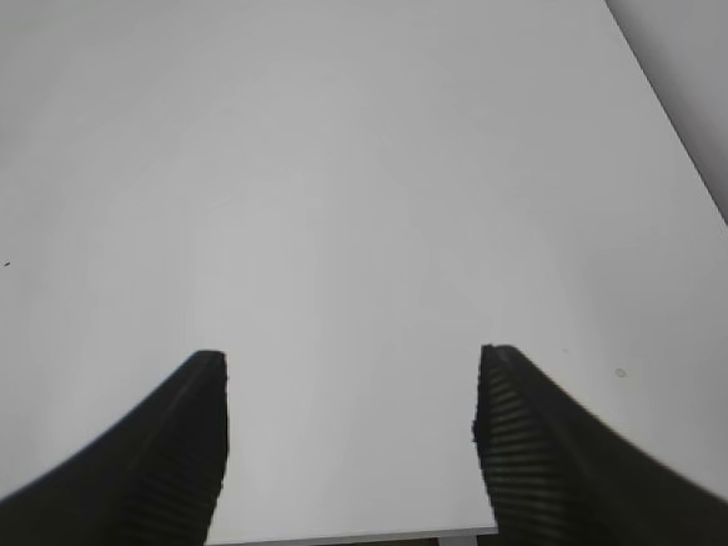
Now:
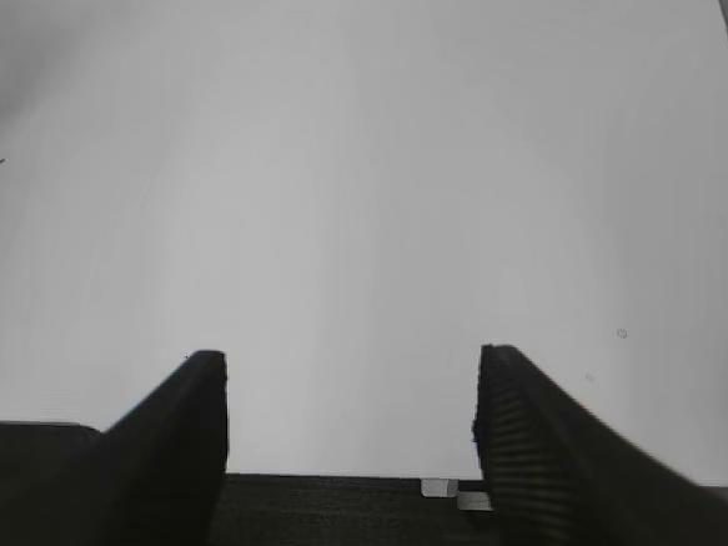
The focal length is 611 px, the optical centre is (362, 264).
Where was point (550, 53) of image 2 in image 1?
[506, 134]
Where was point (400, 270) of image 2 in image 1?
[390, 325]
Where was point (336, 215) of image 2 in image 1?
[324, 281]
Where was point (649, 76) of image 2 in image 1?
[599, 146]
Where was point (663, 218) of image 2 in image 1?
[635, 260]
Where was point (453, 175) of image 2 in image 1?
[432, 239]
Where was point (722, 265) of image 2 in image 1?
[700, 297]
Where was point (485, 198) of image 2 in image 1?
[464, 255]
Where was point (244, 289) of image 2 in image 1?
[238, 355]
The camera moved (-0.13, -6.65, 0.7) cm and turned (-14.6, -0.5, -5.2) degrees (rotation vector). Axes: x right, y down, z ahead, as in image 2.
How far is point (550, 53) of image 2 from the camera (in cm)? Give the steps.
Same point in image 1: (506, 134)
Lens distortion: small
Without the rotation = (506, 134) rotated by (14.6, 0.5, 5.2) degrees = (545, -27)
Parallax in y = -27 - 53 = -80 px
Pixels from centre = -27 - 264 = -291 px
Depth = (focal length · move down - pixels from centre · move ahead) / parallax = (611 · (-6.65) - (-291) · 0.7) / (-80) = (-4063.15 - (-203.7)) / (-80) = -3859.45 / (-80) = 48.2 cm
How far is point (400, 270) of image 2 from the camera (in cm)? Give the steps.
Same point in image 1: (390, 325)
Lens distortion: small
Without the rotation = (390, 325) rotated by (14.6, 0.5, 5.2) degrees = (397, 171)
Parallax in y = 171 - 270 = -99 px
Pixels from centre = 171 - 264 = -93 px
Depth = (focal length · move down - pixels from centre · move ahead) / parallax = (611 · (-6.65) - (-93) · 0.7) / (-99) = (-4063.15 - (-65.1)) / (-99) = -3998.05 / (-99) = 40.4 cm
